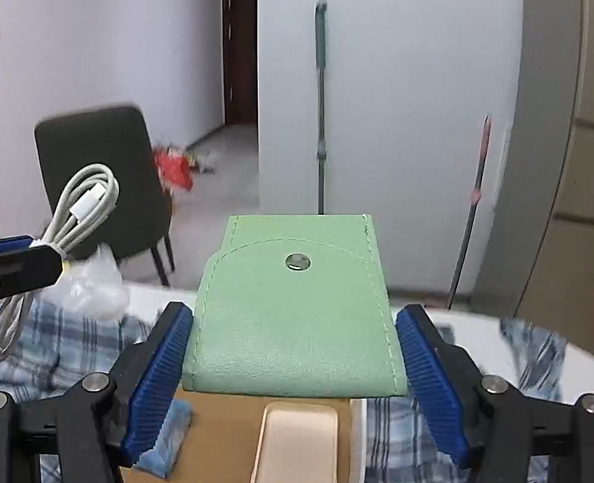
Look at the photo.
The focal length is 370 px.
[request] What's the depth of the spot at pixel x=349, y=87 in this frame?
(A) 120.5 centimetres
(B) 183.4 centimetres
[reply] A
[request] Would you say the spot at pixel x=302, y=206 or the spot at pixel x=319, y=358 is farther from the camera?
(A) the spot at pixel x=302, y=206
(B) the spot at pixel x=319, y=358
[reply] A
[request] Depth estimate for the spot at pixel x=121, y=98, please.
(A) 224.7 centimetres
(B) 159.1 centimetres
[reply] A
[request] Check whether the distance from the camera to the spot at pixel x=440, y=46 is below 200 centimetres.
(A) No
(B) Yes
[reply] B
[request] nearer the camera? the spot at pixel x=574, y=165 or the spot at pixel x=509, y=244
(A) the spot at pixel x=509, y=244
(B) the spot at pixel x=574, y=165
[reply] B
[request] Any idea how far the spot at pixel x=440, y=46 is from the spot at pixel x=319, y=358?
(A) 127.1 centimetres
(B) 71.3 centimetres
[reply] A
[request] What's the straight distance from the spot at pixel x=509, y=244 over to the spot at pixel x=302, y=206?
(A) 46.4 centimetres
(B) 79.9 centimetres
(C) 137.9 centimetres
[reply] B
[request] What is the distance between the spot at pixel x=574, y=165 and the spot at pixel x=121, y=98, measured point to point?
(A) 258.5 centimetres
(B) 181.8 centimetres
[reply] A
